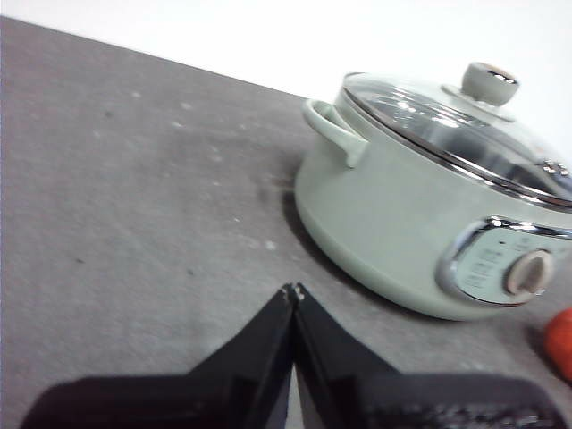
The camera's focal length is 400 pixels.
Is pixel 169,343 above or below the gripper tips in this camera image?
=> Below
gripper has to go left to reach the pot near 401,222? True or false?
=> False
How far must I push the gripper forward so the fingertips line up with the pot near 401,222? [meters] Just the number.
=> 0.17
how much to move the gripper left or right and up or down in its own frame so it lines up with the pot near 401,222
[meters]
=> right 0.08; down 0.04
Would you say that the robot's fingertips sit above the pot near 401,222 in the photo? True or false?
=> False
